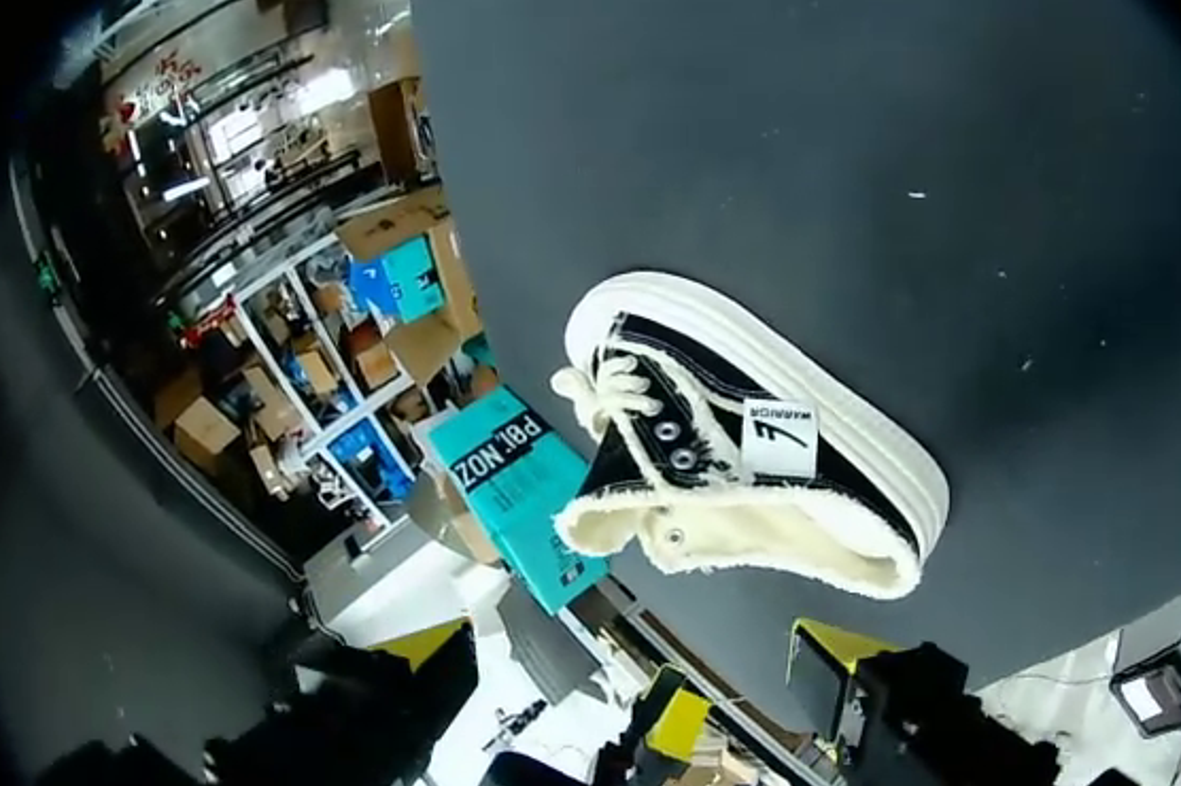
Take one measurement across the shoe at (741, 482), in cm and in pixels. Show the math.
Actual size: about 13.0 cm
Endpoints: (723, 567), (774, 332)
Size in pixels = sqrt((774 - 723)^2 + (567 - 332)^2) = 240 px
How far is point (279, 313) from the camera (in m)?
1.886
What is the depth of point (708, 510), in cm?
25.7
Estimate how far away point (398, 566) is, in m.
3.390
